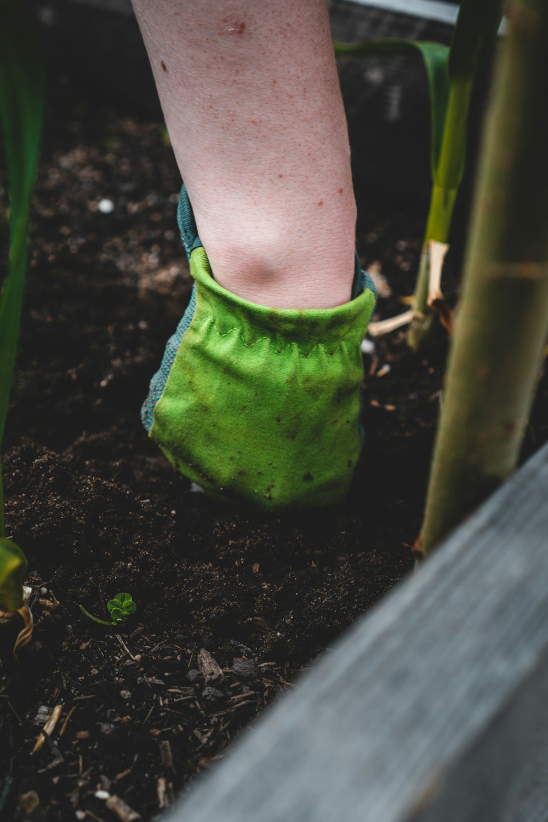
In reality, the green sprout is 1.0 cm wide.
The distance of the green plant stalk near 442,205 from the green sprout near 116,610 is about 24.4 cm.
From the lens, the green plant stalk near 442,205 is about 48.4 cm away.
